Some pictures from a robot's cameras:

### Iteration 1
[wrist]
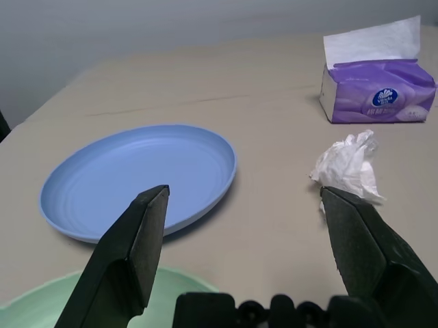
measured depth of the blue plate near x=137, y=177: 0.29 m
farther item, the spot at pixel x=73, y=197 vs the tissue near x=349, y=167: the spot at pixel x=73, y=197

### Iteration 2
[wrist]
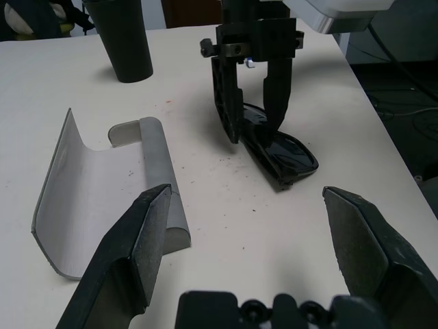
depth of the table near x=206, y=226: 0.19 m
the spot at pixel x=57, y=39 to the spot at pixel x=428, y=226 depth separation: 0.57 m
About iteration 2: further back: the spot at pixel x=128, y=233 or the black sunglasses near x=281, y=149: the black sunglasses near x=281, y=149

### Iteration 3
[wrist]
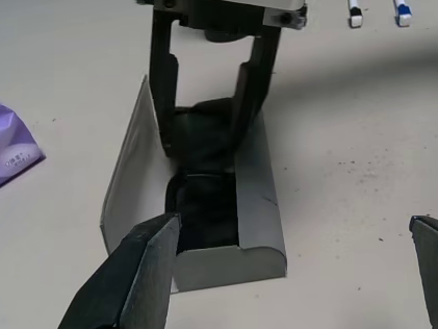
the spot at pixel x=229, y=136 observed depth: 0.25 m
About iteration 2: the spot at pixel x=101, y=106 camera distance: 0.37 m
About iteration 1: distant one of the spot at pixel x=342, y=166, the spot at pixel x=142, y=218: the spot at pixel x=342, y=166
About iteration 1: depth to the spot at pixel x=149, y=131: 0.35 m
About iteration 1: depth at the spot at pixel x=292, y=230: 0.22 m
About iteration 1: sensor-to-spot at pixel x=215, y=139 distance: 0.31 m
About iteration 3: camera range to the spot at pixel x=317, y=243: 0.21 m
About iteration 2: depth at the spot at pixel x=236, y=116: 0.23 m
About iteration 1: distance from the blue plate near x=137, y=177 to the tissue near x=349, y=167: 0.21 m
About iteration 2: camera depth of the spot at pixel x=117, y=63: 0.41 m
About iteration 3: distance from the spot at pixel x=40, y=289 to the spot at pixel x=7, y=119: 0.14 m
